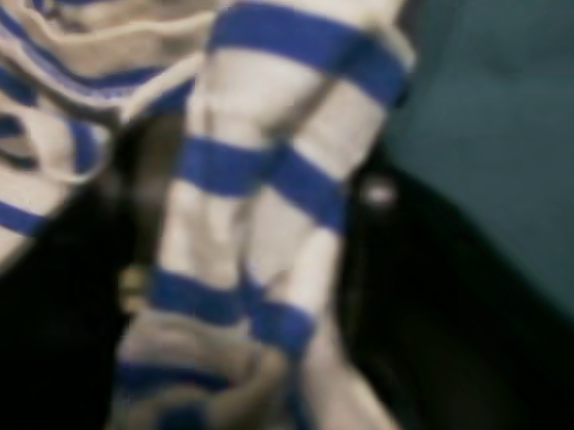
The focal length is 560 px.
what is distance of the surface at (x=510, y=12) to the camera
Options: 0.098 m | 0.213 m

0.098 m

Depth estimate for the surface at (x=254, y=102), please.
Options: 0.171 m | 0.089 m

0.089 m

Roughly how far is the surface at (x=519, y=61) from the surface at (x=254, y=102) in the actual scene?
Options: 0.048 m | 0.099 m | 0.205 m

0.048 m

How far does the camera sit from the surface at (x=526, y=176)?
Options: 0.101 m | 0.054 m

0.101 m

Would you say the surface at (x=509, y=148) lies more than 0.073 m from where the camera is?
Options: No | Yes

Yes

How far back from the lens is the surface at (x=446, y=95)?
Options: 0.104 m | 0.071 m

0.104 m

